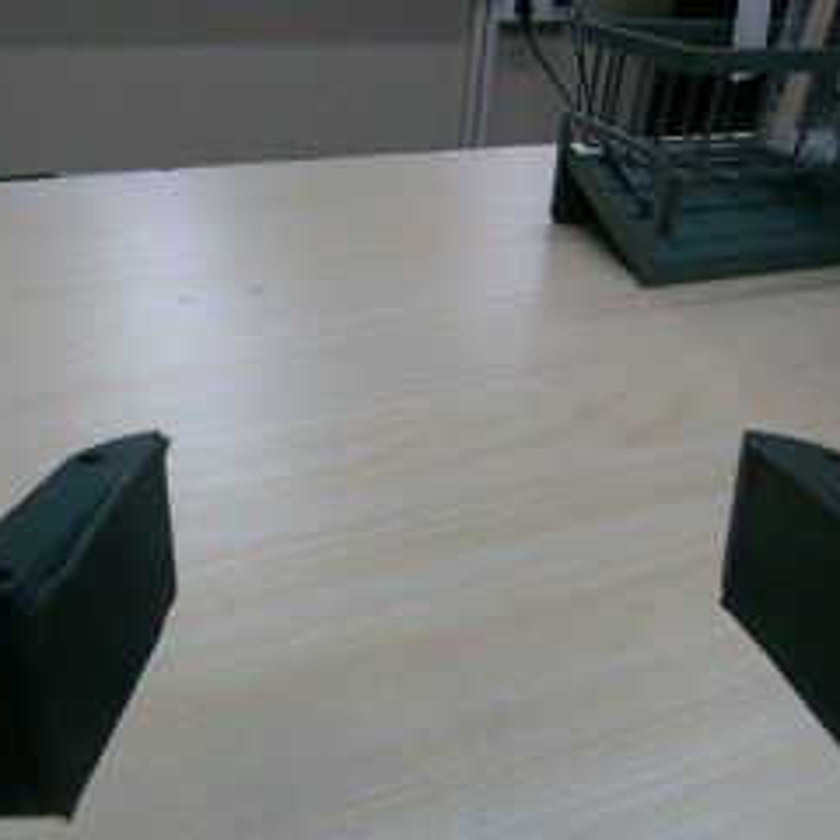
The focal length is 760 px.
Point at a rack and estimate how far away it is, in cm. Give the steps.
Location: (719, 201)
Opposite edges: (817, 50), (817, 264)
Size in pixels = 264 - 50 = 214 px
True size ≈ 10.2 cm
Depth = focal length * true size / size in pixels = 760 * 10.2 / 214 = 36.2 cm
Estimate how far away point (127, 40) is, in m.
1.546
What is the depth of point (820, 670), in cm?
8.3
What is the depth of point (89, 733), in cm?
7.6
